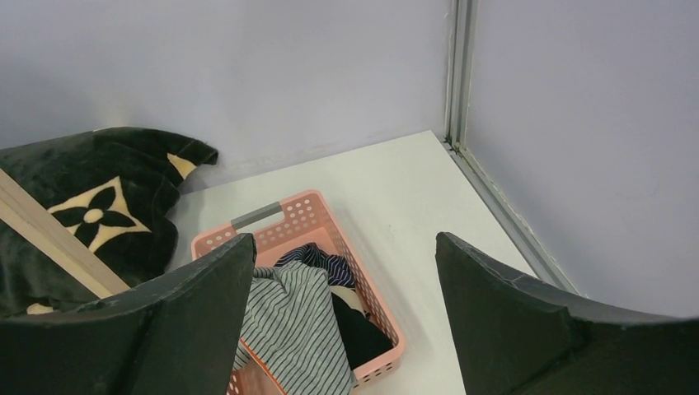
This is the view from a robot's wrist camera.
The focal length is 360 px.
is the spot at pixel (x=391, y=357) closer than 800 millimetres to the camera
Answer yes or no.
Yes
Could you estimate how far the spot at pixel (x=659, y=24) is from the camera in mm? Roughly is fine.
Approximately 312 millimetres
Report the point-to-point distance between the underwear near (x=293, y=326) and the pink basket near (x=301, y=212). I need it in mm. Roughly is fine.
Approximately 238 millimetres
